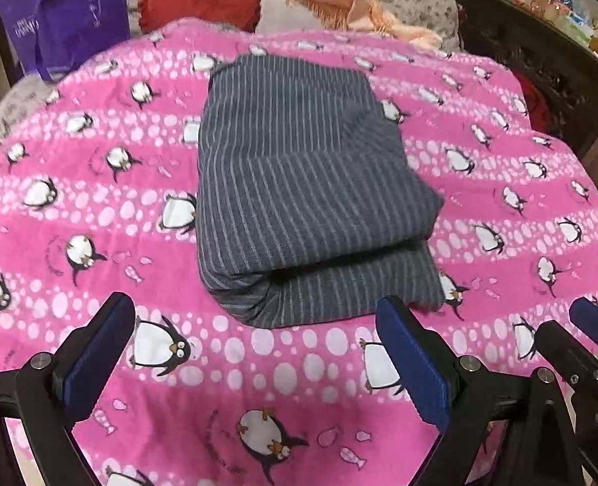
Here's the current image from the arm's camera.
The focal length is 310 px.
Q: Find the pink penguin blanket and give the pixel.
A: (59, 209)
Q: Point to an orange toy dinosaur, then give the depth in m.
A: This photo doesn't show any orange toy dinosaur.
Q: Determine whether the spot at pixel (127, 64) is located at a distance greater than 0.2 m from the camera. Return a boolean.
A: true
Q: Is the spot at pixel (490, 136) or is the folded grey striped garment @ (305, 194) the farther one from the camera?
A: the spot at pixel (490, 136)
